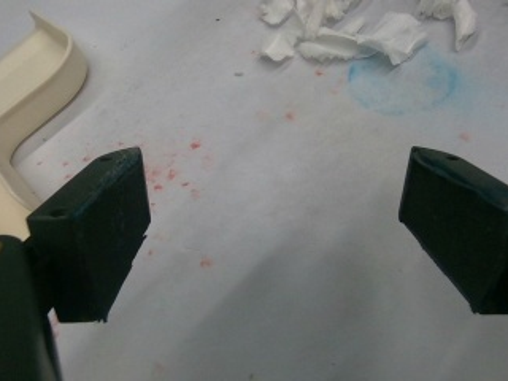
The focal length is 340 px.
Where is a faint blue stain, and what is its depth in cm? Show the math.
Location: (405, 89)
Edge pixels: (350, 91), (458, 73)
Size in pixels = sqrt((458 - 350)^2 + (91 - 73)^2) = 109 px
True size ≈ 4.6 cm
Distance = focal length * true size / size in pixels = 340 * 4.6 / 109 = 14.3 cm
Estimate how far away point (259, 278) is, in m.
0.121
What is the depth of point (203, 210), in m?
0.141
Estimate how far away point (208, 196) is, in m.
0.143
